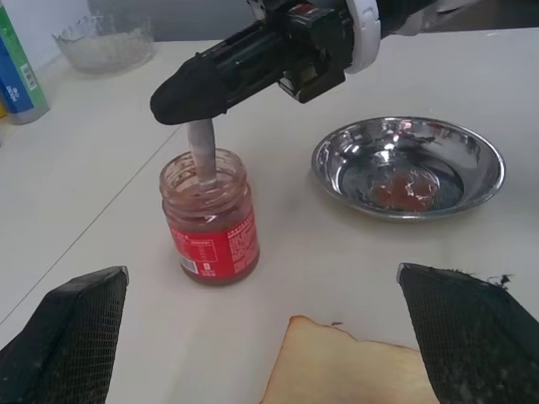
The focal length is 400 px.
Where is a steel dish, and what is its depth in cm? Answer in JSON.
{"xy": [324, 159], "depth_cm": 33.0}
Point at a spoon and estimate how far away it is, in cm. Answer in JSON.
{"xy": [203, 153], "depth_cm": 22.6}
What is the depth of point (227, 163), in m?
0.243
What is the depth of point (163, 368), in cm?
23.2
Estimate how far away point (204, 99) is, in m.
0.199
